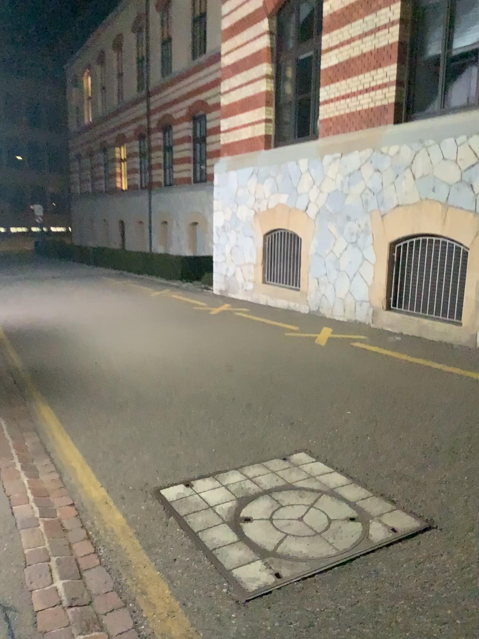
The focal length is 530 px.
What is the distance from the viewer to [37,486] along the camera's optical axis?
3.09m

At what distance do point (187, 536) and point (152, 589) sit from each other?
382 mm

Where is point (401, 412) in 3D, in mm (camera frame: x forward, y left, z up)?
(4277, -1318, -803)

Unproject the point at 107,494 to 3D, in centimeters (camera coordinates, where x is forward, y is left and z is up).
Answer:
(304, 75, -104)

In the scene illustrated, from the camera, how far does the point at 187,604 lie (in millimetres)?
2146

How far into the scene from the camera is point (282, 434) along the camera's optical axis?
3.89 metres

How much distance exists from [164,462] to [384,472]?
1395 millimetres

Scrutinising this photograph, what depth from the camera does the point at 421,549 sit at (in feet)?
8.16

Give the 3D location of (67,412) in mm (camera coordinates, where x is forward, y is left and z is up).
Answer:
(4398, 1422, -825)

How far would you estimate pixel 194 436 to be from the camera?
12.7ft

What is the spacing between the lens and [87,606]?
83.0 inches

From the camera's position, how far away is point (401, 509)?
2820mm

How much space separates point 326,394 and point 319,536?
88.9 inches

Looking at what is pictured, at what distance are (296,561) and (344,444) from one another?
1.40m

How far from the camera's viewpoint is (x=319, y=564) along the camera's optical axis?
93.2 inches

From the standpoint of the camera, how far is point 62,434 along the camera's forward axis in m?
3.94

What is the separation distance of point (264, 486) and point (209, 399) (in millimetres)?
1681
